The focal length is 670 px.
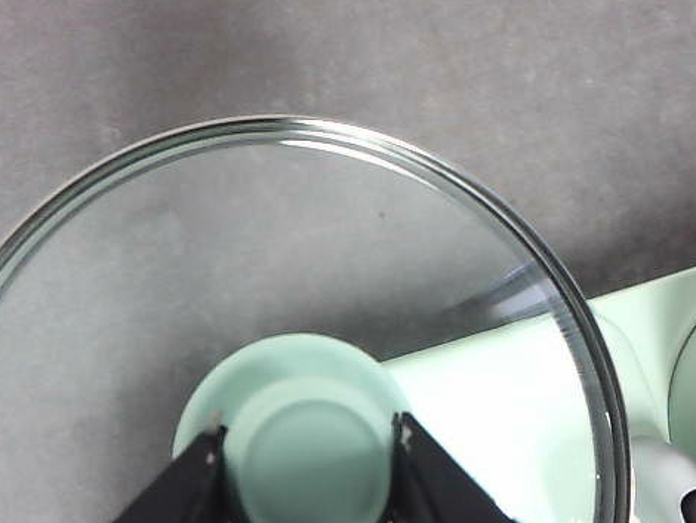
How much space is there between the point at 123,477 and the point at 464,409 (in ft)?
0.604

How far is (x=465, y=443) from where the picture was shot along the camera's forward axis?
11.27 inches

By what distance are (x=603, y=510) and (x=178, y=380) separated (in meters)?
0.254

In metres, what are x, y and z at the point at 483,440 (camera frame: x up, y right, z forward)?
(-0.076, 0.057, 0.287)

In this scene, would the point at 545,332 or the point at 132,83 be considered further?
the point at 132,83

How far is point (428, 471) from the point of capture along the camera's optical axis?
0.097m

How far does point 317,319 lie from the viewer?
37.9cm

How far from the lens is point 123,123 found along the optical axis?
1.278 feet

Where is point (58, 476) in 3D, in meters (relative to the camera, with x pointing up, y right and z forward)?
(-0.112, -0.151, 0.342)

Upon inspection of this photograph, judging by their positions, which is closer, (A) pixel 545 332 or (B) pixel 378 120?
(A) pixel 545 332

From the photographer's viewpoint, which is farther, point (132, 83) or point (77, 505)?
point (132, 83)

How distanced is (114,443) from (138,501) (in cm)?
28.5

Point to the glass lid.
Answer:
[270,264]

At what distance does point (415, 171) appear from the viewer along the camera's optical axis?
0.168 metres

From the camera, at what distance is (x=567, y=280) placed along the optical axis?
167 millimetres

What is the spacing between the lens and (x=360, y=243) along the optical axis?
1.285 ft

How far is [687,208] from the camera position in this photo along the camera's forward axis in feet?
1.385

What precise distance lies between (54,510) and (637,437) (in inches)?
11.15
